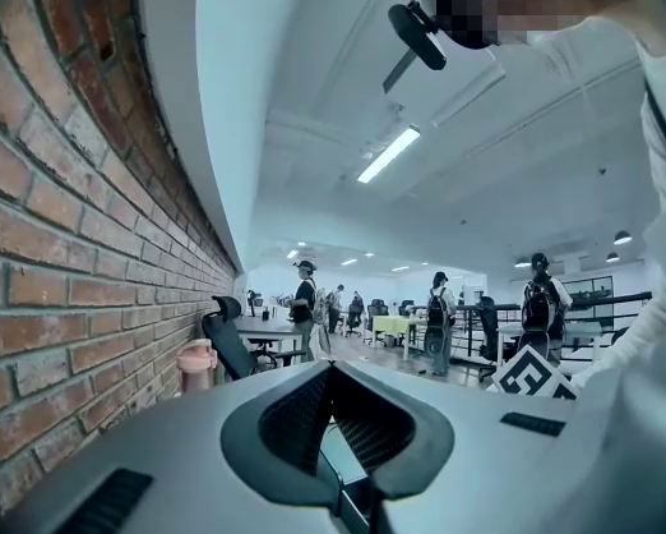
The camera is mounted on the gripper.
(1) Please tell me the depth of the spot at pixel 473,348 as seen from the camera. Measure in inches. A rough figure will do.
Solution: 118 in
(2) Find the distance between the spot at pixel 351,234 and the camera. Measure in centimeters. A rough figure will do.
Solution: 368 cm
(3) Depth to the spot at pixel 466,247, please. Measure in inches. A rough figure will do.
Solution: 175 in
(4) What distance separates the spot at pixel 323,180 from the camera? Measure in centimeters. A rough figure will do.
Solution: 317 cm
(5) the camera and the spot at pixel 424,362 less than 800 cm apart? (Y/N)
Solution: Y
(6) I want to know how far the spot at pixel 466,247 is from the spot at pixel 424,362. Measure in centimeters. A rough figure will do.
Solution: 319 cm
